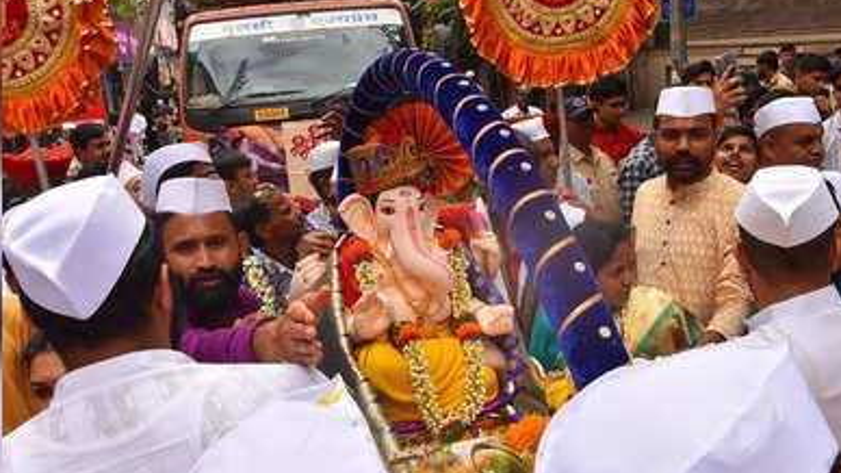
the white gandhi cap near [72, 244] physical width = 0.2 m
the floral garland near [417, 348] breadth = 0.2 m
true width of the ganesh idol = 0.4 m
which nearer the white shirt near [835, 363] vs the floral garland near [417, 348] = the white shirt
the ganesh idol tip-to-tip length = 0.9 m
